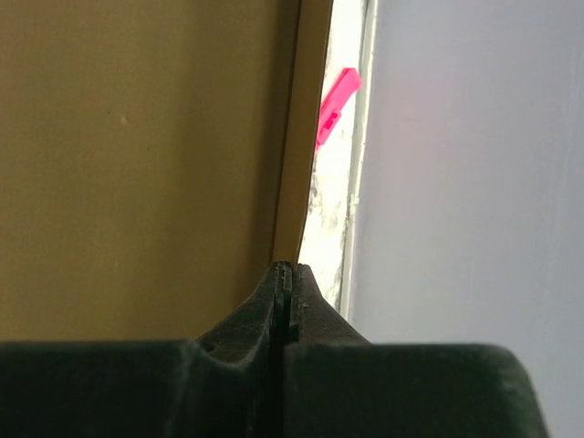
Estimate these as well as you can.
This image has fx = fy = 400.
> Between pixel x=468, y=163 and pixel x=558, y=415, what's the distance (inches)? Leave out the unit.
11.1
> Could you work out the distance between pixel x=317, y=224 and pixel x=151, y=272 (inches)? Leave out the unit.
11.3
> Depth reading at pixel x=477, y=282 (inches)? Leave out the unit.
17.5
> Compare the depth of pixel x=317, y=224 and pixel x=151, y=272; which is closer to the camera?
pixel x=151, y=272
